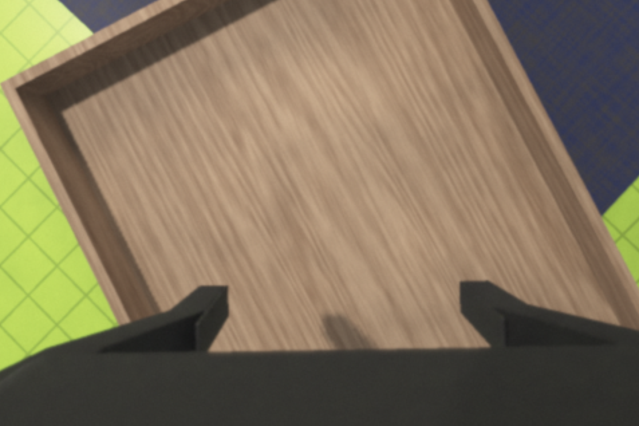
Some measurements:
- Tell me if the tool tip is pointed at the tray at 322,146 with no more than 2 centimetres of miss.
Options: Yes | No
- No
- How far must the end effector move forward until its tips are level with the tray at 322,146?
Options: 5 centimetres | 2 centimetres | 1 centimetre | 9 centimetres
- 9 centimetres
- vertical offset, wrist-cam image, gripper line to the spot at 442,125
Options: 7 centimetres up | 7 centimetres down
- 7 centimetres up
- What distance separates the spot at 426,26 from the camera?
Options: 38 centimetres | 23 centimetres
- 23 centimetres
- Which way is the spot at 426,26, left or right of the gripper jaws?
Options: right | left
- right
